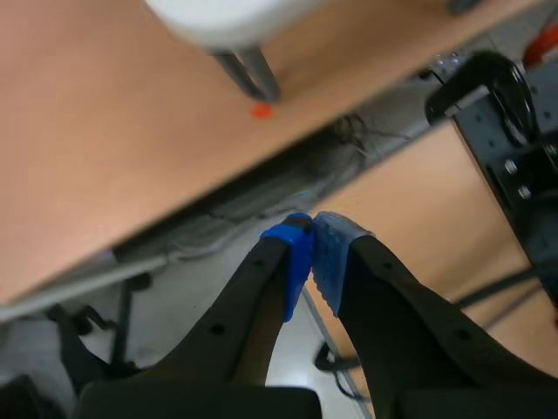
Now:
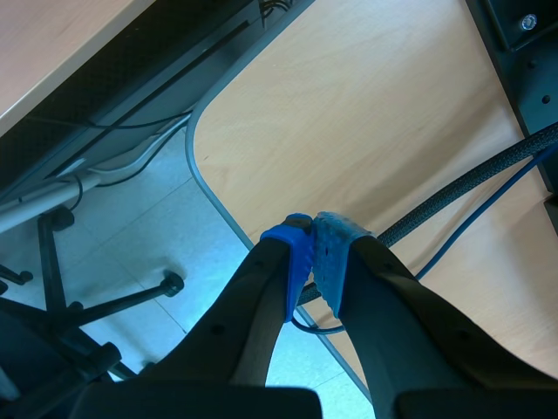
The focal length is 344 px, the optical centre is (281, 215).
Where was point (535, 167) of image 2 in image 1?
[544, 292]
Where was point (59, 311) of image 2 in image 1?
[117, 366]
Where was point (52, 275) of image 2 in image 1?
[121, 330]
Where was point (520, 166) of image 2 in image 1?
[529, 287]
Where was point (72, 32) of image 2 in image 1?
[231, 163]
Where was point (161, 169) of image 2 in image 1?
[234, 253]
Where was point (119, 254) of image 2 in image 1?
[179, 322]
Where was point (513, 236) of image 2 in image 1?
[528, 346]
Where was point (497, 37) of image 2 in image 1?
[504, 198]
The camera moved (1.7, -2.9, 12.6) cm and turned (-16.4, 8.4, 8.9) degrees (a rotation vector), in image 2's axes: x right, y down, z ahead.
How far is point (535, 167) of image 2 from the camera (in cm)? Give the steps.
In image 1: (544, 292)
Lens distortion: small
Without the rotation = (544, 292) rotated by (16.4, -8.4, -8.9) degrees = (471, 156)
Shift in x = 471 − 535 = -64 px
Pixels from centre = 471 − 281 = 190 px
Depth = (focal length × move right − pixels from centre × move ahead) / shift = (344 × 1.7 − 190 × 12.6) / (-64) = (584.8 − 2394) / (-64) = -1809.2 / (-64) = 28.3 cm
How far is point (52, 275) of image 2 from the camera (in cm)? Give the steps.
In image 1: (121, 330)
Lens distortion: small
Without the rotation = (121, 330) rotated by (16.4, -8.4, -8.9) degrees = (81, 260)
Shift in x = 81 − 52 = 29 px
Pixels from centre = 81 − 281 = -200 px
Depth = (focal length × move right − pixels from centre × move ahead) / shift = (344 × 1.7 − (-200) × 12.6) / 29 = (584.8 − (-2520)) / 29 = 3104.8 / 29 = 107.1 cm
